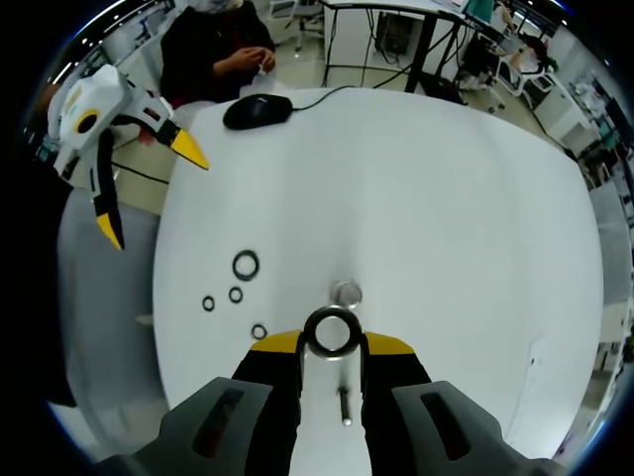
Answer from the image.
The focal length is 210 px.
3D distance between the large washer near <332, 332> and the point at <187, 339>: 18 cm
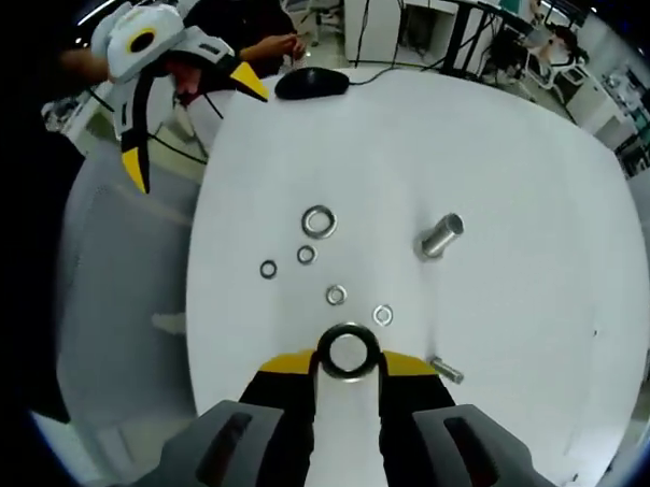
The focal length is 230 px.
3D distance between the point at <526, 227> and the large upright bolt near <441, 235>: 17 cm
